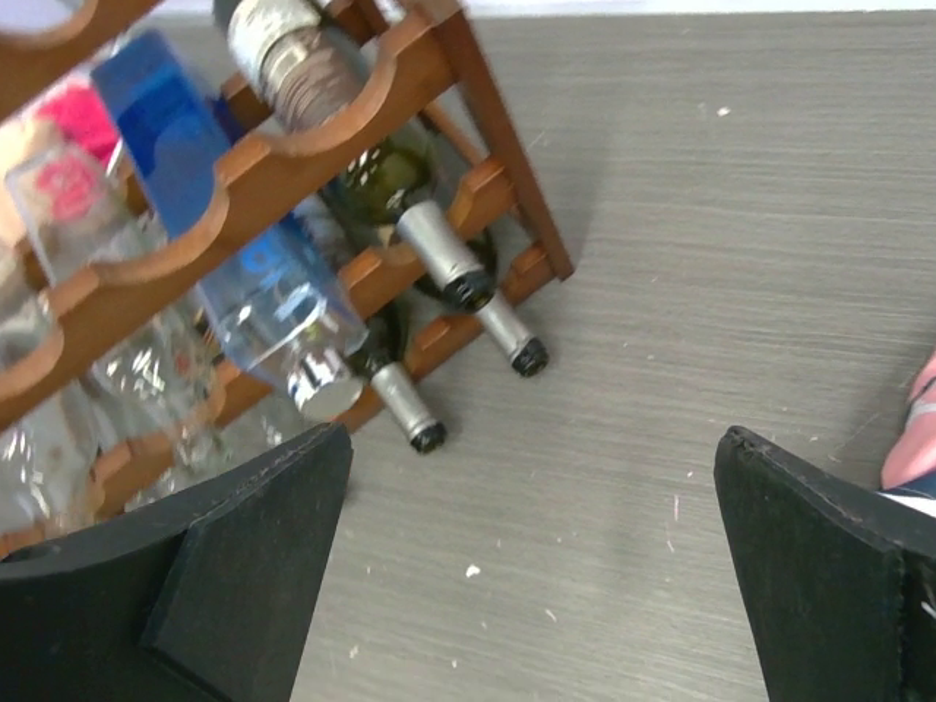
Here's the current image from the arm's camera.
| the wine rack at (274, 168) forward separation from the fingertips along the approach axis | 16.7 centimeters |
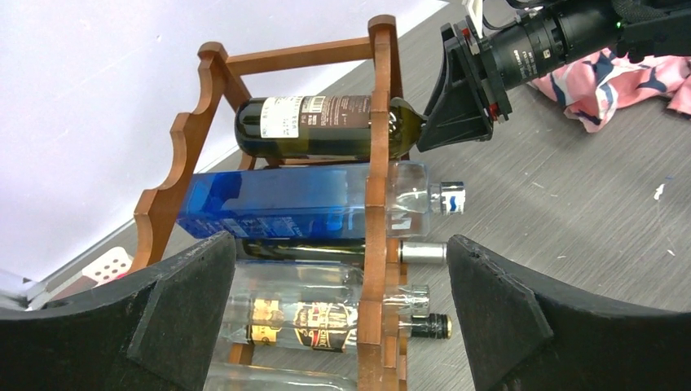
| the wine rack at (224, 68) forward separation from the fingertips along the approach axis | 31.3 centimeters |
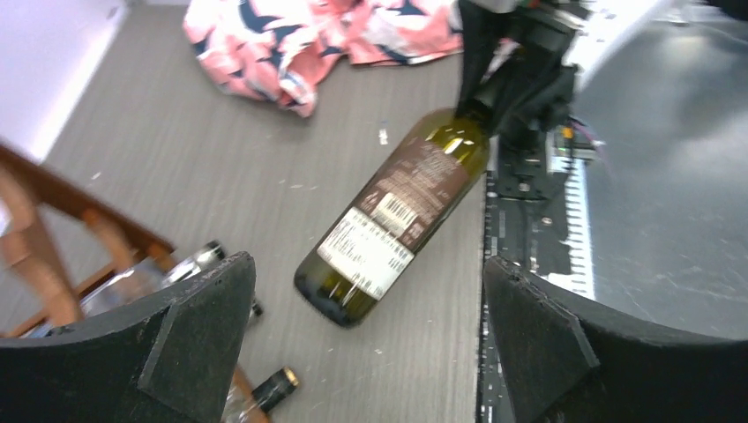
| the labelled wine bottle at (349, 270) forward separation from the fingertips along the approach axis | 7.5 centimeters |
